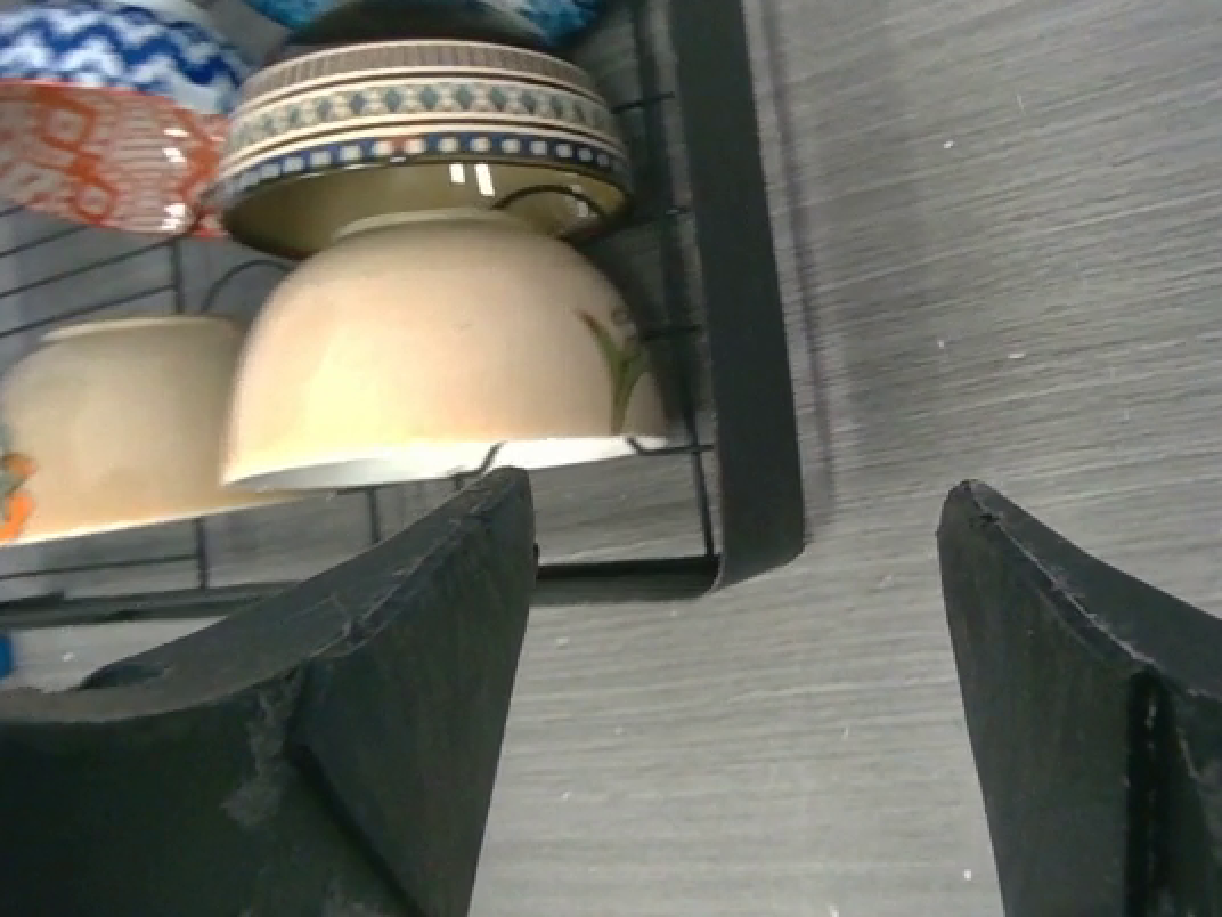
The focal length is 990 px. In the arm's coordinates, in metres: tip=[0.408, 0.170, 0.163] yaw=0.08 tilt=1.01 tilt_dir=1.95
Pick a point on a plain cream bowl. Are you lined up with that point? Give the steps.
Plain cream bowl: at (441, 352)
Spot straight below the gripper: (956, 476)
Gap right in the image ≈ -0.090 m
Gap up in the image ≈ 0.029 m
Image right, in the arm's axes = (cos(yaw), sin(yaw)) = (cos(0.08), sin(0.08)) = (0.997, 0.080)
Image up, in the arm's axes = (-sin(yaw), cos(yaw)) = (-0.080, 0.997)
Move = gap right × image right + gap up × image up = -0.090 × (0.997, 0.080) + 0.029 × (-0.080, 0.997) = (-0.092, 0.022) m
New position = tip + move = (0.408, 0.170) + (-0.092, 0.022) = (0.316, 0.192) m
Length of the move = √((-0.092)² + 0.022²) = 0.095 m
Lined up (within 0.02 m)? 0.095 ≥ 0.02, so no
